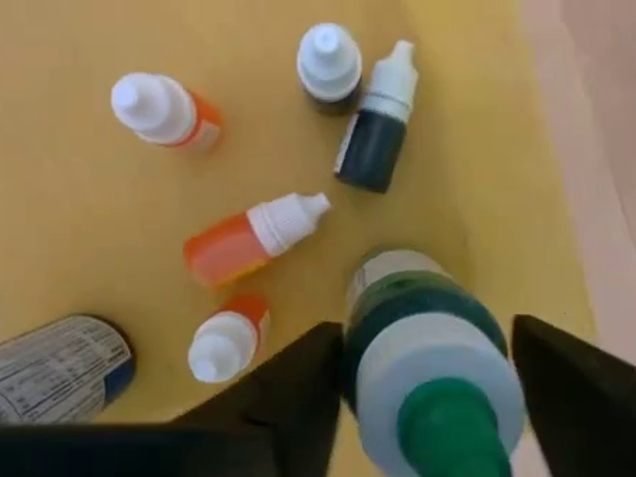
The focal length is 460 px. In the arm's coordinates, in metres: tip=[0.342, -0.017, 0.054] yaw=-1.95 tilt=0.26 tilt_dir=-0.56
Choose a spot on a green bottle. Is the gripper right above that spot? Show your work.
Green bottle: at (426, 357)
Going straight down, the gripper lands at: (431, 332)
Gap right in the image: about -0.007 m
Gap up in the image: about 0.006 m, ignoring height (the point only appears below the landing spot because of the viewpoint)
Image right, in the arm's axes = (cos(yaw), sin(yaw)) = (cos(-1.95), sin(-1.95)) = (-0.370, -0.929)
Image up, in the arm's axes = (-sin(yaw), cos(yaw)) = (0.929, -0.370)
Move = gap right * image right + gap up * image up = -0.007 * (-0.370, -0.929) + 0.006 * (0.929, -0.370) = (0.008, 0.004) m
New position = tip + move = (0.342, -0.017) + (0.008, 0.004) = (0.350, -0.013) m
Distance to move = sqrt(0.008^2 + 0.004^2) = 0.009 m
Lined up (within 0.02 m)? 0.009 < 0.02, so yes
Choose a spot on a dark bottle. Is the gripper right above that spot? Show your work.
Dark bottle: at (378, 133)
Going straight down, the gripper lands at: (431, 332)
Gap right in the image: about -0.012 m
Gap up in the image: about 0.053 m
Image right, in the arm's axes = (cos(yaw), sin(yaw)) = (cos(-1.95), sin(-1.95)) = (-0.370, -0.929)
Image up, in the arm's axes = (-sin(yaw), cos(yaw)) = (0.929, -0.370)
Move = gap right * image right + gap up * image up = -0.012 * (-0.370, -0.929) + 0.053 * (0.929, -0.370) = (0.054, -0.008) m
New position = tip + move = (0.342, -0.017) + (0.054, -0.008) = (0.396, -0.025) m
Distance to move = sqrt(0.054^2 + (-0.008)^2) = 0.055 m
Lined up (within 0.02 m)? 0.055 >= 0.02, so no
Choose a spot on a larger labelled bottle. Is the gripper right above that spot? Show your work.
Larger labelled bottle: at (32, 368)
Going straight down, the gripper lands at: (431, 332)
Gap right in the image: about -0.103 m
Gap up in the image: about -0.013 m
Image right, in the arm's axes = (cos(yaw), sin(yaw)) = (cos(-1.95), sin(-1.95)) = (-0.370, -0.929)
Image up, in the arm's axes = (-sin(yaw), cos(yaw)) = (0.929, -0.370)
Move = gap right * image right + gap up * image up = -0.103 * (-0.370, -0.929) + (-0.013) * (0.929, -0.370) = (0.026, 0.100) m
New position = tip + move = (0.342, -0.017) + (0.026, 0.100) = (0.368, 0.083) m
Distance to move = sqrt(0.026^2 + 0.100^2) = 0.103 m
Lined up (within 0.02 m)? 0.103 >= 0.02, so no
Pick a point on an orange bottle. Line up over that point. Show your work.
Orange bottle: at (252, 234)
Going straight down, the gripper lands at: (431, 332)
Gap right in the image: about -0.053 m
Gap up in the image: about 0.021 m
Image right, in the arm's axes = (cos(yaw), sin(yaw)) = (cos(-1.95), sin(-1.95)) = (-0.370, -0.929)
Image up, in the arm's axes = (-sin(yaw), cos(yaw)) = (0.929, -0.370)
Move = gap right * image right + gap up * image up = -0.053 * (-0.370, -0.929) + 0.021 * (0.929, -0.370) = (0.039, 0.041) m
New position = tip + move = (0.342, -0.017) + (0.039, 0.041) = (0.381, 0.024) m
Distance to move = sqrt(0.039^2 + 0.041^2) = 0.057 m
Lined up to begin with (within 0.02 m)? 0.057 >= 0.02, so no
